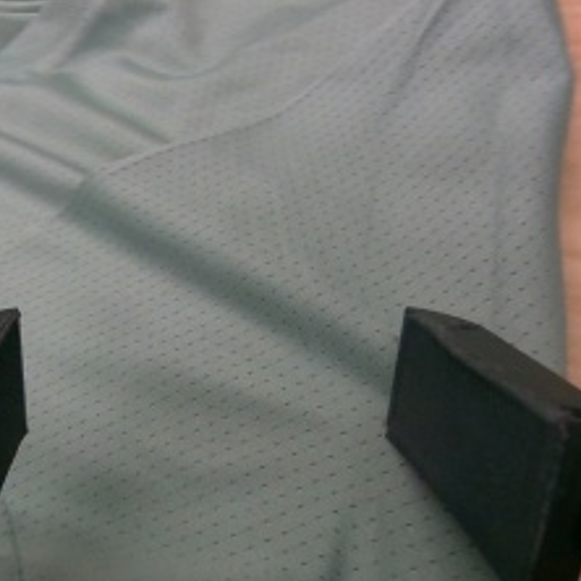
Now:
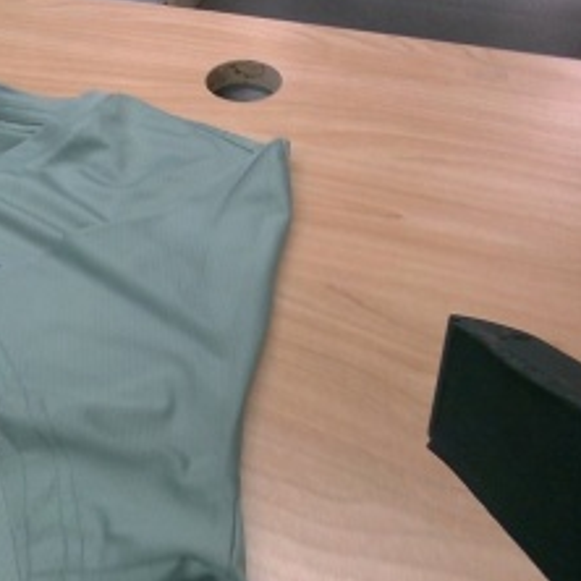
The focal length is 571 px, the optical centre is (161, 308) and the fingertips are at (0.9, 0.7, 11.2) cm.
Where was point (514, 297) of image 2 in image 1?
out of view
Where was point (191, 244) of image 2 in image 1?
[339, 166]
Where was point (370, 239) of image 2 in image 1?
out of view
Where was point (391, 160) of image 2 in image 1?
out of view
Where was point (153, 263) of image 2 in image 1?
[260, 211]
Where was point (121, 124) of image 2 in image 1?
out of view
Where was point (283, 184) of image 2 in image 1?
[543, 11]
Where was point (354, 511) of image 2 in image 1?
out of view
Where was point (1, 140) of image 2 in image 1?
out of view
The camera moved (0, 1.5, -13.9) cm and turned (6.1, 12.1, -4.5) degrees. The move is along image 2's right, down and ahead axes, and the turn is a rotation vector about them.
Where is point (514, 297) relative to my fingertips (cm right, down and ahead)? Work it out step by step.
Same point in image 1: out of view, so can't triangulate
Estimated depth: about 25.5 cm
Right of the camera = (x - centre x) * depth / focal length = (514 - 161) * 25.5 / 571 = 15.8 cm
Down from the camera = (y - centre y) * depth / focal length = (297 - 308) * 25.5 / 571 = -0.5 cm
Offset = (right, down, depth) - fingertips = (15.8, -0.5, 25.5) - (0.9, 0.7, 11.2) = (14.9, -1.2, 14.3) cm
Between the fingers? no
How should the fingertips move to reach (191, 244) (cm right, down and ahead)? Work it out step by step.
Same point in image 1: (339, 166)
Lens distortion: small
Corrected for the turn = (339, 166) rotated by (-6.1, -12.1, 4.5) degrees = (219, 243)
Shift in x = 219 - 191 = 28 px
Pixels from centre = 219 - 161 = 58 px
Depth = (focal length * move right - pixels from centre * move ahead) / shift = (571 * 0 - 58 * (-13.9)) / 28 = (0 - (-806.2)) / 28 = 806.2 / 28 = 28.8 cm
Right of the camera = (x - centre x) * depth / focal length = (191 - 161) * 28.8 / 571 = 1.5 cm
Down from the camera = (y - centre y) * depth / focal length = (244 - 308) * 28.8 / 571 = -3.2 cm
Offset = (right, down, depth) - fingertips = (1.5, -3.2, 28.8) - (0.9, 0.7, 11.2) = (0.6, -3.9, 17.6) cm
Between the fingers? no
